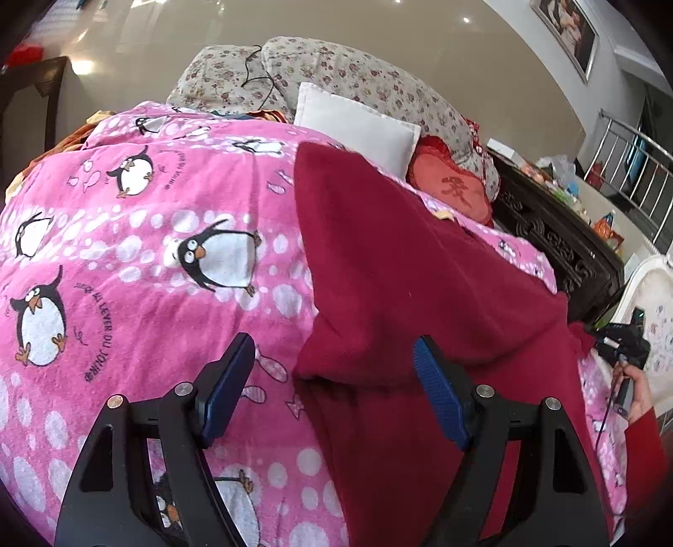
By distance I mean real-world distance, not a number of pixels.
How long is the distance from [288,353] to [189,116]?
15.49 inches

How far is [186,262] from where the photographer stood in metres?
0.132

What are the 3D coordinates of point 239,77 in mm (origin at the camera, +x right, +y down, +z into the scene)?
(-278, -586, 568)

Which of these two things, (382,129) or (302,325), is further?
(382,129)

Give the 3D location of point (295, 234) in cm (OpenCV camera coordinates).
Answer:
(-2.4, -2.6, 16.7)

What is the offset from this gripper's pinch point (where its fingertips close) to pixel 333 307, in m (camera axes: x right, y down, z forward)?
(0.001, -0.018, 0.006)

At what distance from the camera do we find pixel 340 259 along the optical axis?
0.144 metres

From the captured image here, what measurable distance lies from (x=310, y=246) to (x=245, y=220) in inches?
1.83

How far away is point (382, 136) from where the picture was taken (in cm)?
66.5

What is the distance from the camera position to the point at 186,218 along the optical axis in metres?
0.141

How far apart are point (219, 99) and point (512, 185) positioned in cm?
135.0

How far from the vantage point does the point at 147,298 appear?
0.107 metres

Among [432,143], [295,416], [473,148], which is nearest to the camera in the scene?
[295,416]

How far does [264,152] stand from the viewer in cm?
19.9

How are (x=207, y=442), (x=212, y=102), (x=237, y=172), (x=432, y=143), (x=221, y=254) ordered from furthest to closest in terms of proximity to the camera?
(x=432, y=143), (x=212, y=102), (x=237, y=172), (x=221, y=254), (x=207, y=442)

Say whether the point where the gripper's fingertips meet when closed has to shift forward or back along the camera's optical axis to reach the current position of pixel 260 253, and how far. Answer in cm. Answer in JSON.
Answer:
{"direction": "forward", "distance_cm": 2.5}

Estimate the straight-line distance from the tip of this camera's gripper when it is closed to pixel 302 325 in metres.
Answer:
0.026

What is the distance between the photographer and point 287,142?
9.26 inches

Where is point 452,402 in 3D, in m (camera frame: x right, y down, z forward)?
(0.039, 0.042, 0.071)

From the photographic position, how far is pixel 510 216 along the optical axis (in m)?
1.086

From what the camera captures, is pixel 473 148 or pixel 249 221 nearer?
pixel 249 221

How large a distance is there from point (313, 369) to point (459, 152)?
3.486 feet

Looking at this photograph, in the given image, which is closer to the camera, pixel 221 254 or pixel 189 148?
pixel 221 254

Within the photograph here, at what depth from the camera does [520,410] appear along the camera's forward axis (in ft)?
0.203

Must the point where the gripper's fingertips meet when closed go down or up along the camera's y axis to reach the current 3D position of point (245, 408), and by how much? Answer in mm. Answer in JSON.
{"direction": "down", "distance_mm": 27}

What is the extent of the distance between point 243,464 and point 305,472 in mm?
30

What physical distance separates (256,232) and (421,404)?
148 millimetres
